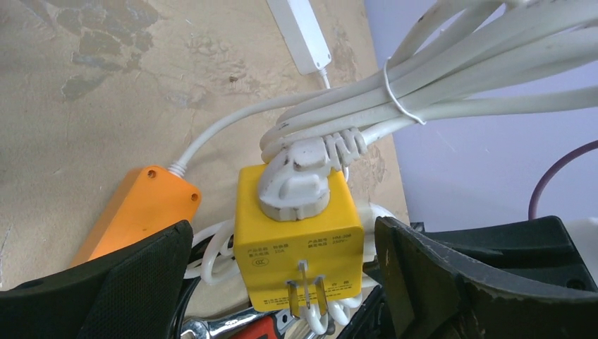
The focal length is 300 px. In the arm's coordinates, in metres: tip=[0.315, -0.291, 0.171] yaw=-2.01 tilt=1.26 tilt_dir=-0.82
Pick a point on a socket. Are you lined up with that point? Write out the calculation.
Socket: at (300, 240)
Going straight down, the gripper lands at: (287, 221)
Offset right in the image ≈ -0.007 m (measured in the arm's xy plane; from this camera angle, the point appears right of the landing spot)
Offset up in the image ≈ -0.009 m
Image right, in the arm's axes = (cos(yaw), sin(yaw)) = (cos(-2.01), sin(-2.01)) = (-0.425, -0.905)
Image up, in the arm's axes = (-sin(yaw), cos(yaw)) = (0.905, -0.425)
Move = offset right × image right + offset up × image up = -0.007 × (-0.425, -0.905) + (-0.009) × (0.905, -0.425) = (-0.005, 0.010) m
Goal = tip + move = (0.315, -0.291) + (-0.005, 0.010) = (0.310, -0.281) m
Distance to move = √((-0.005)² + 0.010²) = 0.011 m
Lined up (within 0.02 m)? 0.011 < 0.02, so yes
